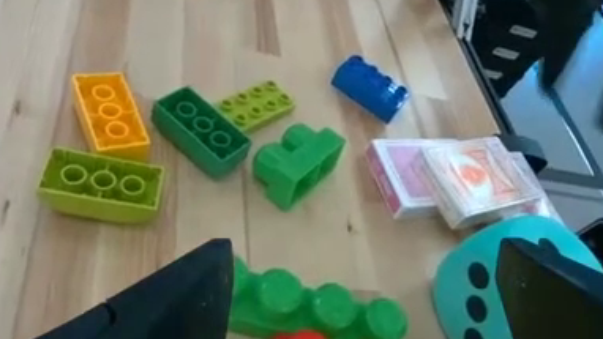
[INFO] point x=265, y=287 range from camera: 28 centimeters
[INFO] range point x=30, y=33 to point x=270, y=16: 21 centimeters
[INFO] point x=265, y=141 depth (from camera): 39 centimeters
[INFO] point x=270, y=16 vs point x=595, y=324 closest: point x=595, y=324
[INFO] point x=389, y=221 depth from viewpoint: 38 centimeters
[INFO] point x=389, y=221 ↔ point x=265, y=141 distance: 11 centimeters
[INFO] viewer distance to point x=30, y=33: 38 centimeters
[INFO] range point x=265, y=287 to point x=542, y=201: 27 centimeters
